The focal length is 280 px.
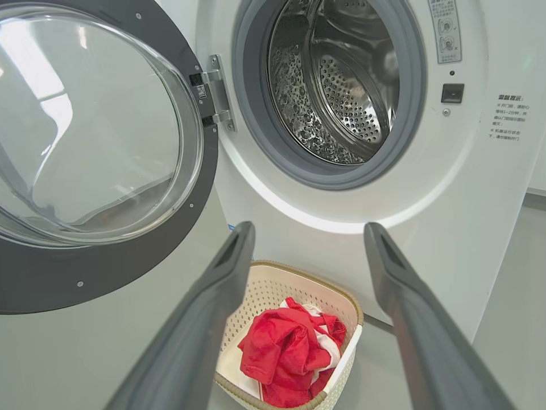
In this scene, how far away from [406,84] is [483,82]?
0.085 m

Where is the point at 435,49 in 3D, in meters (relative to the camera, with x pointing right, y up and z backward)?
(0.186, 0.179, -0.310)

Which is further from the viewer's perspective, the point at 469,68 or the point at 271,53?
the point at 271,53

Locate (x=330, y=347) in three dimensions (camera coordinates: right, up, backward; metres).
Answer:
(0.099, -0.250, -0.463)

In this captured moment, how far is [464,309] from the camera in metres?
0.407

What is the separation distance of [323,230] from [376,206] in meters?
0.118

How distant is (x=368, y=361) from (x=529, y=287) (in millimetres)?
443

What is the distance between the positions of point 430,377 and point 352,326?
0.462 meters

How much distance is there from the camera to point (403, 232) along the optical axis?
16.40 inches

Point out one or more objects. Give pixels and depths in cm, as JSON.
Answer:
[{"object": "basket", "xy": [275, 290], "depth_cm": 61.1}]

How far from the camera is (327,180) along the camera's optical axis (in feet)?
1.616

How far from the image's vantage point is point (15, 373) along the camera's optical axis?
62.3cm

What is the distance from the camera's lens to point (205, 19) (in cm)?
49.6

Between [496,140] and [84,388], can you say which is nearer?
[496,140]

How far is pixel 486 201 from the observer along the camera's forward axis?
0.321 metres

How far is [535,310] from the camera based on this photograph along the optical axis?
528 millimetres

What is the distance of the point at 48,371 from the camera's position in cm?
61.8

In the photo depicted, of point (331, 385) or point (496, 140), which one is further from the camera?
point (331, 385)
